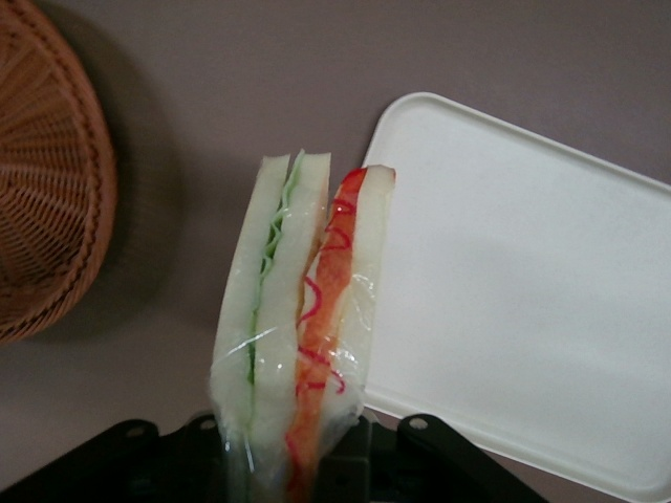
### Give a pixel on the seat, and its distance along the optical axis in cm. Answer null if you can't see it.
null

### Give the depth of the surface at <130, 231> relative to the camera. Measure in cm. Tell me briefly.
Depth: 35.7 cm.

### Estimate the camera's range to the surface at <329, 130>. Measure in cm. Tell me briefly.
Maybe 32.3 cm.

### Find the basket. Give the pixel, then the depth in cm. Answer null if you can't see it.
<47, 178>, 33.5 cm

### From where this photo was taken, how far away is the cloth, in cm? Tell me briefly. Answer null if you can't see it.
null

